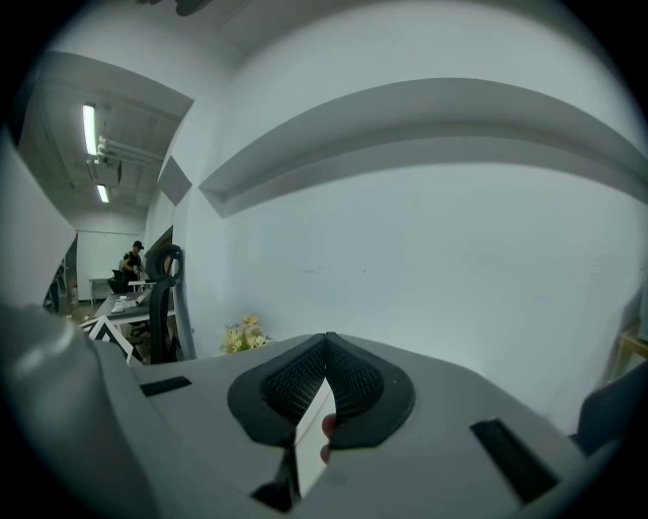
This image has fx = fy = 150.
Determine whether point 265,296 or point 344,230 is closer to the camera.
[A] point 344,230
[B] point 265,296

[A] point 344,230

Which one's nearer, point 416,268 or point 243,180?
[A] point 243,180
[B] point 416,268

[B] point 416,268

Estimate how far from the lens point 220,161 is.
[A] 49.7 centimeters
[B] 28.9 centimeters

[A] 49.7 centimeters

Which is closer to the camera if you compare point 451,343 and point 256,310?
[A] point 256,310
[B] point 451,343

[B] point 451,343

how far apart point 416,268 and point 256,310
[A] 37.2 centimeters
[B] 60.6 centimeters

[B] 60.6 centimeters

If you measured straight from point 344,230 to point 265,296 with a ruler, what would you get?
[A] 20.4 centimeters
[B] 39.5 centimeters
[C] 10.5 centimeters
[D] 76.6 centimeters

[B] 39.5 centimeters

